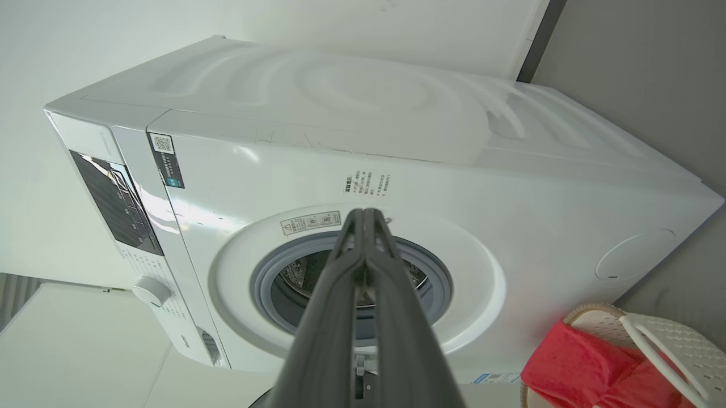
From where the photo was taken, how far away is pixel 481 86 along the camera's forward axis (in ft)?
2.036

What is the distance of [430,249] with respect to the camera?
406mm

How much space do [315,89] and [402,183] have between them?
227 millimetres

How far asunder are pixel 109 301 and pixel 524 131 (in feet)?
6.152

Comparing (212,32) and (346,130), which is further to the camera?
(212,32)

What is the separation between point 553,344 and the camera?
1.473ft

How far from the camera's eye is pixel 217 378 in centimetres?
113.0

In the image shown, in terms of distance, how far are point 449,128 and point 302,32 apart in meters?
0.574

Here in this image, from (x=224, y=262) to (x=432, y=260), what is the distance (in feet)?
1.014

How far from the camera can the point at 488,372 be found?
2.114ft

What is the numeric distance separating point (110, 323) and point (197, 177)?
60.01 inches

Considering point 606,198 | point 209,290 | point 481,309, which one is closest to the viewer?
point 606,198

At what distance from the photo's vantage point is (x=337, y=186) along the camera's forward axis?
31.0 cm

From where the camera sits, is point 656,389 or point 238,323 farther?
point 238,323

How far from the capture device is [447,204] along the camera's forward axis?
12.83 inches

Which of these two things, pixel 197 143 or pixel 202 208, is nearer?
pixel 197 143

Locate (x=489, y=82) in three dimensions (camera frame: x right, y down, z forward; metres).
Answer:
(0.319, -0.291, 0.683)

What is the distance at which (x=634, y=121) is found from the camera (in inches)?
19.48

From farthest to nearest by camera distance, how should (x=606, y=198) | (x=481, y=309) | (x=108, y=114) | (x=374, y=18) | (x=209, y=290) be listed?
(x=374, y=18) → (x=481, y=309) → (x=209, y=290) → (x=606, y=198) → (x=108, y=114)

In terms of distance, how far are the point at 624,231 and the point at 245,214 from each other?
0.491 meters

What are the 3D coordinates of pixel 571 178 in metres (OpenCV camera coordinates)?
(0.240, -0.025, 0.312)

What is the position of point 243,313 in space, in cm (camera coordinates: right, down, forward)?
(-21.5, 20.8, 50.9)

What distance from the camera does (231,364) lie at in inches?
24.21
